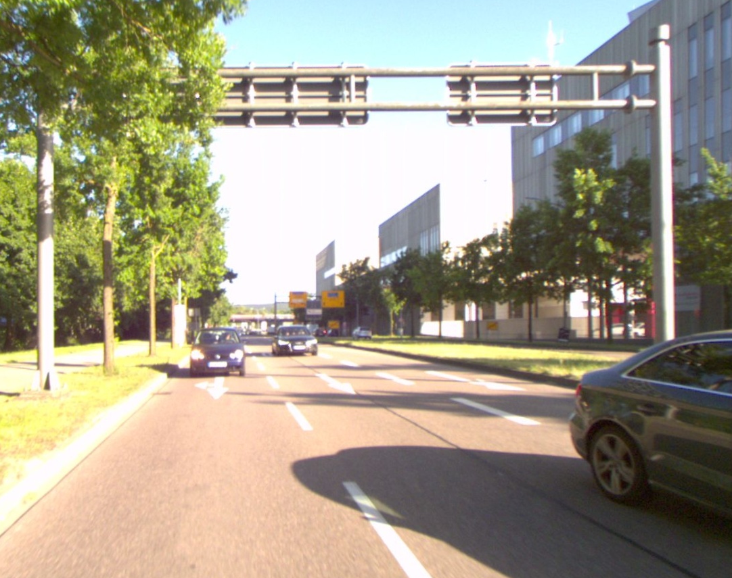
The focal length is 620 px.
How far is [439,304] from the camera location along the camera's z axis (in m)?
81.4

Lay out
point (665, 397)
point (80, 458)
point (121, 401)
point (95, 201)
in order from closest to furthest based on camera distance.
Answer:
point (665, 397), point (80, 458), point (121, 401), point (95, 201)

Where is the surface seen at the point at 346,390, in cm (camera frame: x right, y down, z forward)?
(-58, 237, 1446)

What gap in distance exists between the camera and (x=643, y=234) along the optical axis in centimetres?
3809

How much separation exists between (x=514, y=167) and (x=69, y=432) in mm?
66299

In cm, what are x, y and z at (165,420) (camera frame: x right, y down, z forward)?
(-353, 229, 1015)

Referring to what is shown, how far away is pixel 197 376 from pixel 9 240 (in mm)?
22411

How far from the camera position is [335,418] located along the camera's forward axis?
411 inches

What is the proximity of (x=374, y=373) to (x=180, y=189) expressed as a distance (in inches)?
513

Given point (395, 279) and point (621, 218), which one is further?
point (395, 279)

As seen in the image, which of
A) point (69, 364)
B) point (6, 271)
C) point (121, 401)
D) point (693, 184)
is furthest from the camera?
point (693, 184)

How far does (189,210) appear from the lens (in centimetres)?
2620

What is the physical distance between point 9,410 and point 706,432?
1028 centimetres

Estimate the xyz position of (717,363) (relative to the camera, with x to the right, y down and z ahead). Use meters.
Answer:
(2.46, 0.57, 5.18)

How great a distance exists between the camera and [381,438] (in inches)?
343

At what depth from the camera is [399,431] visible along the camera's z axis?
9.20 metres

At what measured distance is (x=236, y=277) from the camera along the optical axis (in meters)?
55.6

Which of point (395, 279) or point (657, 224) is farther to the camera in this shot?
point (395, 279)

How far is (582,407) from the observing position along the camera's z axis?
572 cm

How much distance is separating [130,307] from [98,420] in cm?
6037

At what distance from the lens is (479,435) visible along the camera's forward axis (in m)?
9.07

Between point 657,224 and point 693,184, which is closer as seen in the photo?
point 657,224

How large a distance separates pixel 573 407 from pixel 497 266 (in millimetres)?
45320
